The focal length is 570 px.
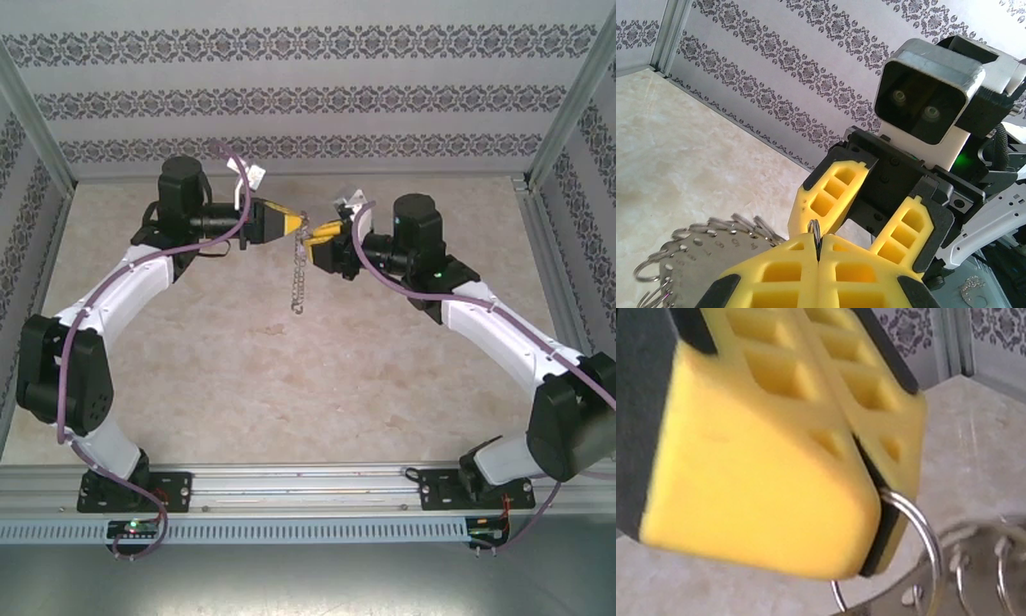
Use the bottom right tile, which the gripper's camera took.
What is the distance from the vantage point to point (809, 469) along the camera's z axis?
8.3cm

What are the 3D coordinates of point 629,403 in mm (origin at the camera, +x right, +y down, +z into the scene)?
(-33, -10, 102)

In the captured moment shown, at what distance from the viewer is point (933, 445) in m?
0.68

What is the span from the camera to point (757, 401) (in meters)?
0.09

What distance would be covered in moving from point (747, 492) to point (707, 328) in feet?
0.09

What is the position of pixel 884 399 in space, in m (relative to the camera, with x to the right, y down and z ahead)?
(0.012, -0.012, 0.108)

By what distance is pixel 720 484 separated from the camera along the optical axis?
8.7 cm

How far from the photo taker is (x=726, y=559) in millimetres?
92

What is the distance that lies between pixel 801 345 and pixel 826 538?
36 millimetres

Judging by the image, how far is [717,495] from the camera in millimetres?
88

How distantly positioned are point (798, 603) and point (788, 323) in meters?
0.44

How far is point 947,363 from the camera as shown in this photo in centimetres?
83.8

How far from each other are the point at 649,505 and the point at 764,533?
0.78 inches

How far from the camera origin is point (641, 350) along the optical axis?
0.322 ft

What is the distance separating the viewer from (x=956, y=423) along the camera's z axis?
701 mm

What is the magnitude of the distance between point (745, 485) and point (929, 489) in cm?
53.3

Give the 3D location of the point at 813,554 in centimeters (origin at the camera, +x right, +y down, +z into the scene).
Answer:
(-0.1, 1.4, 8.7)

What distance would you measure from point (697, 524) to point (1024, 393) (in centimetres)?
71.3
